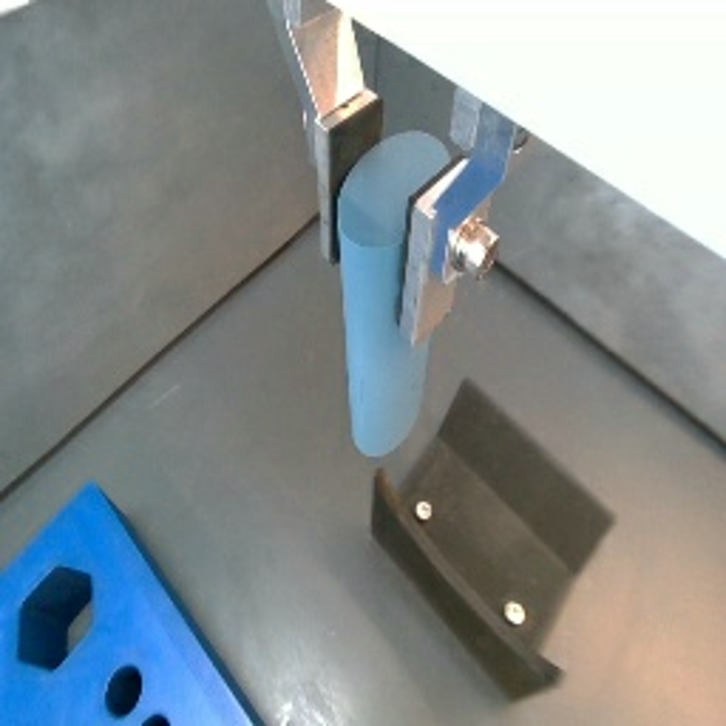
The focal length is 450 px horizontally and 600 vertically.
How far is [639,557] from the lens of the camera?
310mm

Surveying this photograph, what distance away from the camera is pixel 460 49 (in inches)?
2.97

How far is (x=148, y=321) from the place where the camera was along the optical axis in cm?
37.4

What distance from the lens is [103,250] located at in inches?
13.84

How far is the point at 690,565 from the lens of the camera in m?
0.31

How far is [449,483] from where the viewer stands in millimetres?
327

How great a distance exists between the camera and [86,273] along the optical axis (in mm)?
346

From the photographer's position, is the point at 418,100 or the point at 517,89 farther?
the point at 418,100

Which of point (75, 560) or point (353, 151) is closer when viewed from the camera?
point (353, 151)

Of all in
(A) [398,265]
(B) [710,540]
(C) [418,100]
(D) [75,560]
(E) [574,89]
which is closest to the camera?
(E) [574,89]

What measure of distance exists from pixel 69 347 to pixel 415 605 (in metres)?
0.30

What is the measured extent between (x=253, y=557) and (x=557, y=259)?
31.5 centimetres

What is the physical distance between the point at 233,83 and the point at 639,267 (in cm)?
36.7

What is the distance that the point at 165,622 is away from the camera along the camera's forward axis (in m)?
0.25

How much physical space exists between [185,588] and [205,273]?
0.20m

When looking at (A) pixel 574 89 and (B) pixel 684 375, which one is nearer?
(A) pixel 574 89

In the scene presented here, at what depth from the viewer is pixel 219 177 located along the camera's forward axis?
39.6cm

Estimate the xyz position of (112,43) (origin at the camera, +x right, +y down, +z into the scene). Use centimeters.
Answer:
(-19.1, -19.0, 34.6)

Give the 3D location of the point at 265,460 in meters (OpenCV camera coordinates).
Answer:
(-0.069, 0.055, 0.343)

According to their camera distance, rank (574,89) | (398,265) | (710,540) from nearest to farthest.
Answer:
(574,89)
(398,265)
(710,540)

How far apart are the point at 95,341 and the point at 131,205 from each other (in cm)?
8.8

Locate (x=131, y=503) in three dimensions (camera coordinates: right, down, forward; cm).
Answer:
(-16.6, 7.7, 32.9)

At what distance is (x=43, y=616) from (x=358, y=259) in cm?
27.0
